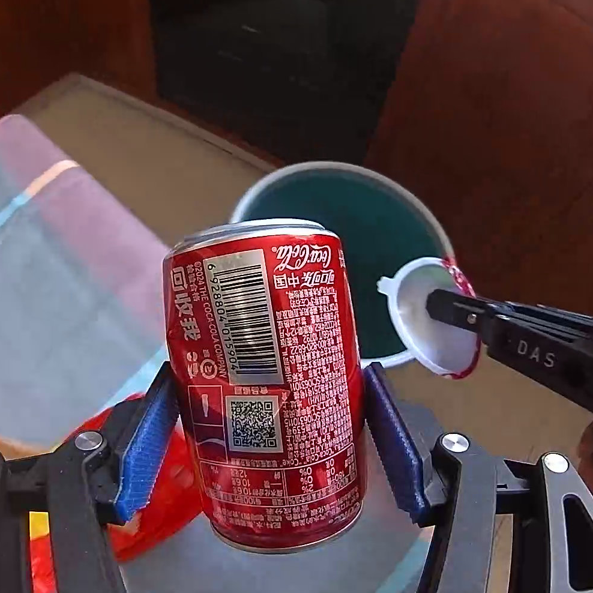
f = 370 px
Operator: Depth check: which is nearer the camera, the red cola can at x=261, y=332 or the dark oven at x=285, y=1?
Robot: the red cola can
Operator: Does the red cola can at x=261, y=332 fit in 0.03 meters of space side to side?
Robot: no
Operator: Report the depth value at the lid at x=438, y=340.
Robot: ~0.212 meters
